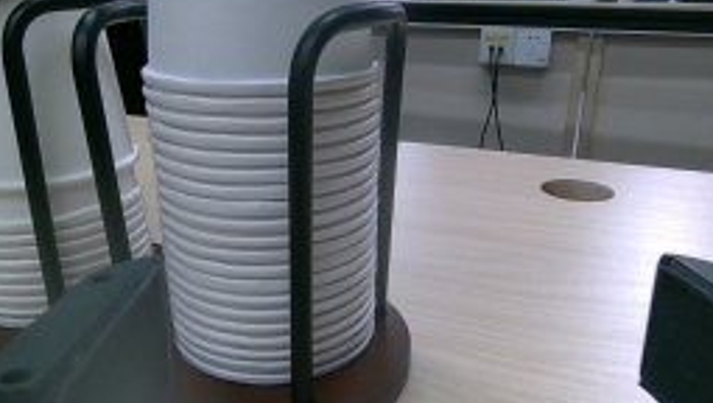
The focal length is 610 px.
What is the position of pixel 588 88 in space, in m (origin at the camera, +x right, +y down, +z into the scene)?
(0.566, -0.274, 1.508)

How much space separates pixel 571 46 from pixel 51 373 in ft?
5.21

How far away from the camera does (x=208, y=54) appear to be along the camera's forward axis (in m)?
0.17

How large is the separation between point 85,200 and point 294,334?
10.6 cm

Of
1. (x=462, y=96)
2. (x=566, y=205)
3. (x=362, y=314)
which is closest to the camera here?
(x=362, y=314)

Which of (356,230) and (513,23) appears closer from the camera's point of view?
(356,230)

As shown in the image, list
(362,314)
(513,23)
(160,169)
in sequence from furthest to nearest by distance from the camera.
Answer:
1. (513,23)
2. (362,314)
3. (160,169)

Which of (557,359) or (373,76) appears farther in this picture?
(557,359)

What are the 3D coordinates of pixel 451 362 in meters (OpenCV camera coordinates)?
(0.036, 0.062, 0.229)

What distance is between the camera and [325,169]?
7.08 inches

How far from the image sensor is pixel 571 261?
0.32m

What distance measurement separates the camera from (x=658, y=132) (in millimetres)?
1471

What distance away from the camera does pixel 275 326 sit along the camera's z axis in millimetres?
189

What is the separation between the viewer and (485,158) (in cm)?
50.5

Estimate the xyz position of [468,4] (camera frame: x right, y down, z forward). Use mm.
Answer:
(270, -474, 1508)

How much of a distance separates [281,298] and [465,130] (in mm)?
1521

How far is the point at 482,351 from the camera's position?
0.24 m

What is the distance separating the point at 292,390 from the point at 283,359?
0.044 feet

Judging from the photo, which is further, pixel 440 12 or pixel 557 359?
pixel 440 12

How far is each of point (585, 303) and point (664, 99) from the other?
1.36 metres

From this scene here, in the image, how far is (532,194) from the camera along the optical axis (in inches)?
16.46

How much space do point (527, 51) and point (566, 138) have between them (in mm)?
242

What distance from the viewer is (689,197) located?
410 millimetres
